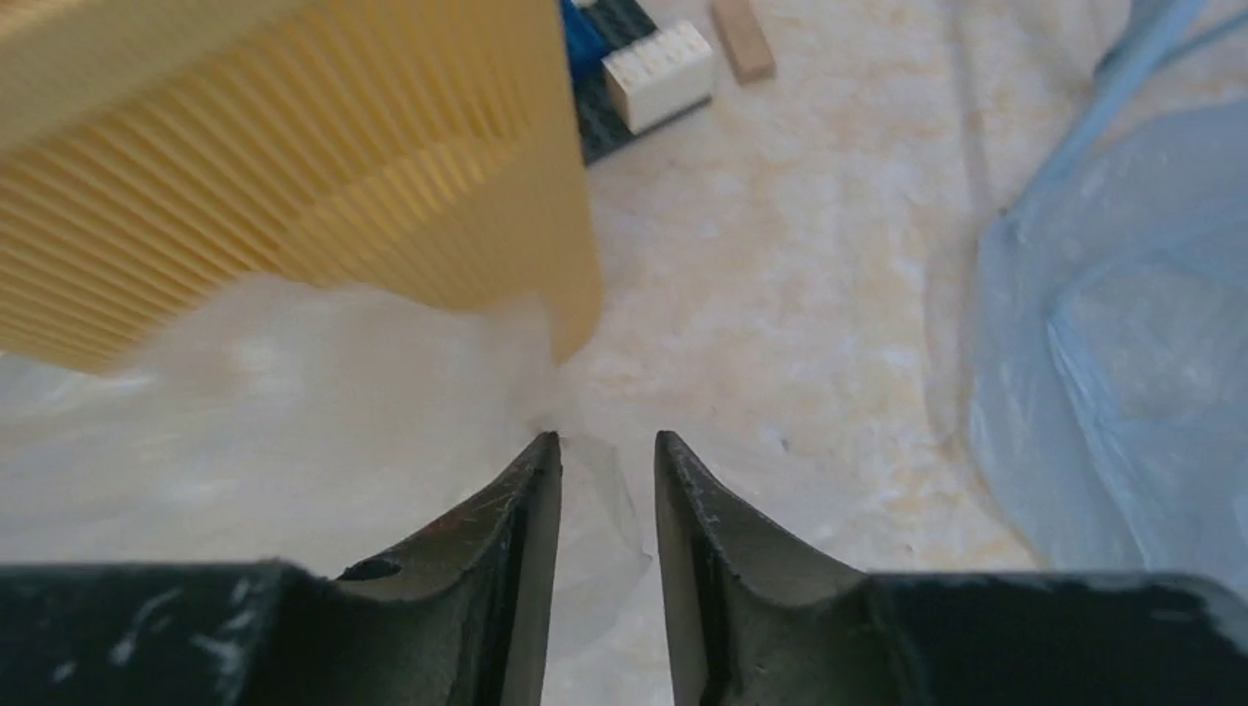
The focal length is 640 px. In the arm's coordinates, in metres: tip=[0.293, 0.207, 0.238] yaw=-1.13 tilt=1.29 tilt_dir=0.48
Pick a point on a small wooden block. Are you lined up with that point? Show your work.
Small wooden block: pixel (751, 59)
Spot straight below the gripper: (667, 557)
Error right in the image ≈ 0.070 m
Error up in the image ≈ 0.331 m
Image right, in the arm's axes = (cos(yaw), sin(yaw)) = (cos(-1.13), sin(-1.13)) = (0.427, -0.904)
Image up, in the arm's axes = (-sin(yaw), cos(yaw)) = (0.904, 0.427)
Move = error right × image right + error up × image up = 0.070 × (0.427, -0.904) + 0.331 × (0.904, 0.427) = (0.329, 0.078) m
Target = tip + move = (0.293, 0.207) + (0.329, 0.078) = (0.622, 0.285) m
Distance to move = √(0.329² + 0.078²) = 0.338 m
Lined up (within 0.02 m)? 0.338 ≥ 0.02, so no
